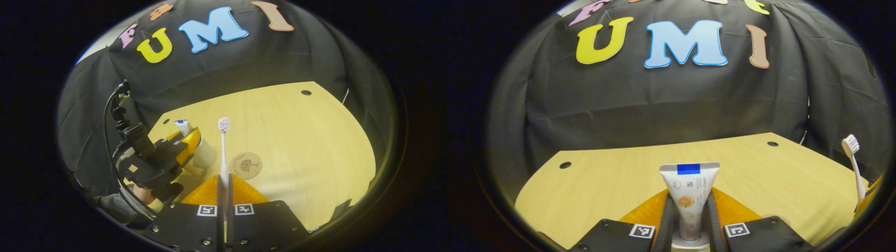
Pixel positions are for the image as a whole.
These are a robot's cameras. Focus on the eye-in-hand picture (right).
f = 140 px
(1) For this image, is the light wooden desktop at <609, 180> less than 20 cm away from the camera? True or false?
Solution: False.
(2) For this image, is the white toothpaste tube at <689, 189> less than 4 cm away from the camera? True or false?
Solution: False.
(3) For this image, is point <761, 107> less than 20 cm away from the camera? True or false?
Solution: False.
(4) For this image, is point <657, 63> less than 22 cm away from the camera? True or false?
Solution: False.
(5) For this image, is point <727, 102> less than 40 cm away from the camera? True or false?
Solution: False.
